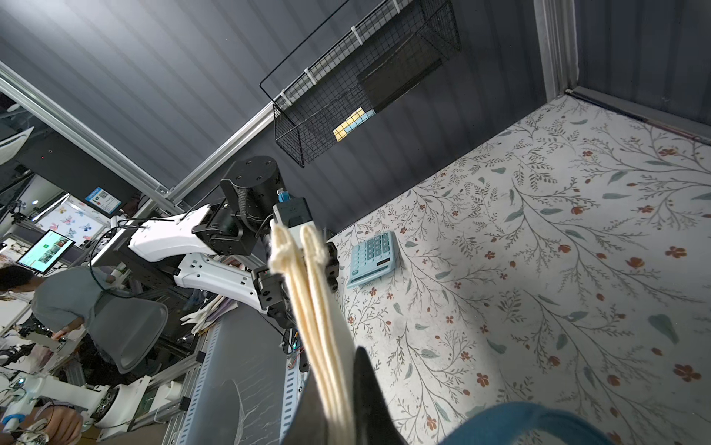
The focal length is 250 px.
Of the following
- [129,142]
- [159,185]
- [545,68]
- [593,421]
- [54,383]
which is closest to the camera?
[593,421]

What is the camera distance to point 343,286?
0.65 meters

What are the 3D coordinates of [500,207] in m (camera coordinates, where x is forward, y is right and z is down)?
(0.509, 0.320, -0.021)

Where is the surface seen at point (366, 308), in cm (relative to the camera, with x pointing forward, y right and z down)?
(56.1, 4.8, 18.9)

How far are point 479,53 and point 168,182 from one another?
0.87m

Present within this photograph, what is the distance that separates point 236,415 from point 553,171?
859 millimetres

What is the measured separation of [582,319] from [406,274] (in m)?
0.28

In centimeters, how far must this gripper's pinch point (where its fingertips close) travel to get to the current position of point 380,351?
43.6

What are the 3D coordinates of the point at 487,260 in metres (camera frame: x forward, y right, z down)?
(0.461, 0.265, 0.072)

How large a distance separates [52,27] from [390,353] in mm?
906

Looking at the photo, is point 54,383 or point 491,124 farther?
point 54,383

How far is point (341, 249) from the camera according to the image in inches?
29.36

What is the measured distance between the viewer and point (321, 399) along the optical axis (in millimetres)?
66

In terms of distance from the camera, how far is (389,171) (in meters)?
0.73

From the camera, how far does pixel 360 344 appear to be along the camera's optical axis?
0.52 meters

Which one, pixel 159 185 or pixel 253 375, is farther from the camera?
pixel 159 185

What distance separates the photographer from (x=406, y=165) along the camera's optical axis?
717 mm

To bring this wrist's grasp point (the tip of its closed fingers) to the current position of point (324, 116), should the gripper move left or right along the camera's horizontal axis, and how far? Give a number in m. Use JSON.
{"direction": "left", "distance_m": 0.051}

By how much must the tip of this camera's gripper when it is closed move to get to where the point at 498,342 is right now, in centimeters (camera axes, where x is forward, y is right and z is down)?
(28.2, 23.4, 12.4)

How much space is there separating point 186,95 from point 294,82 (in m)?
0.26

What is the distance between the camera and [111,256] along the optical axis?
0.41 m

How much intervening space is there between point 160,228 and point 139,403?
2.780 feet

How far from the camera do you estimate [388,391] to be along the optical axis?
430mm

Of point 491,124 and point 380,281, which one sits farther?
point 491,124

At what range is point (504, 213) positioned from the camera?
0.50 m

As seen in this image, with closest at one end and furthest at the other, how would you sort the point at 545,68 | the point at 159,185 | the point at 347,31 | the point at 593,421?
the point at 593,421, the point at 347,31, the point at 545,68, the point at 159,185

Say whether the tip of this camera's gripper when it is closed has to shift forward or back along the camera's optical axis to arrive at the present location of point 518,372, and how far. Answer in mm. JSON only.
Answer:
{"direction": "forward", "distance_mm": 249}
